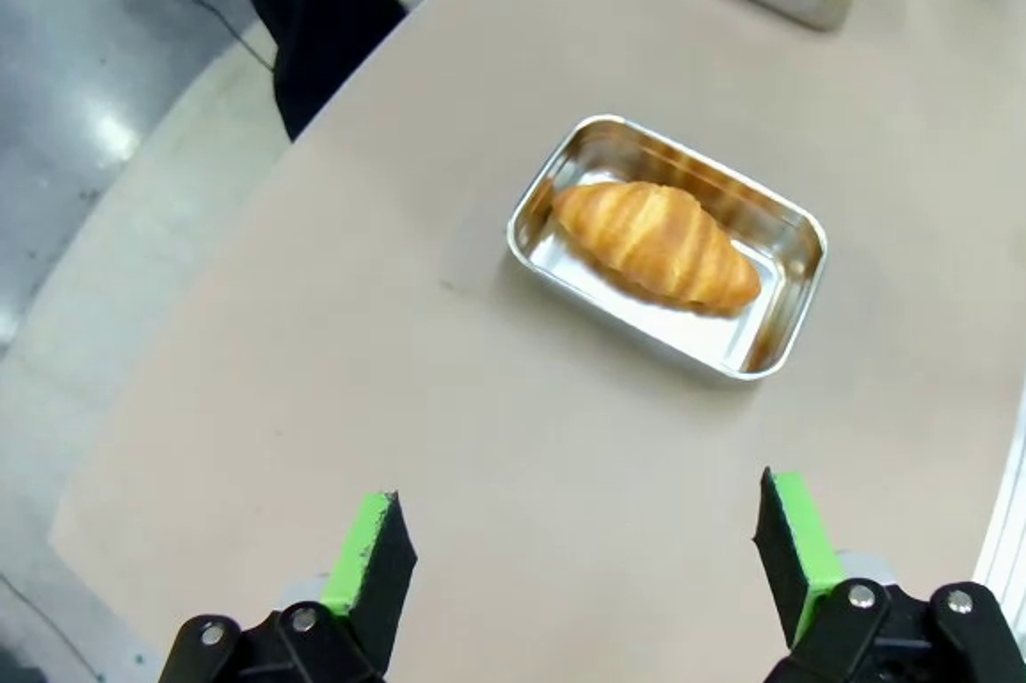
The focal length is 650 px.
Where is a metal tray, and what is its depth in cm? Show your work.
Location: (744, 345)
Edges: (536, 178), (805, 312)
Apparent span = √((805 - 536)² + (312 - 178)²) = 301 px
True span ≈ 19.3 cm
Distance from the camera = focal length × true span / apparent span = 650 × 19.3 / 301 = 41.7 cm
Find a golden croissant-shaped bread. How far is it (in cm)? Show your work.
Location: (646, 230)
Edges: (590, 186), (742, 306)
Apparent span = √((742 - 590)² + (306 - 186)²) = 194 px
True span ≈ 12.8 cm
Distance from the camera = focal length × true span / apparent span = 650 × 12.8 / 194 = 42.9 cm
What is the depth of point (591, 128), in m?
0.42
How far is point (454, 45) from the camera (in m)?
0.50
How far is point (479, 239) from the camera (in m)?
0.44
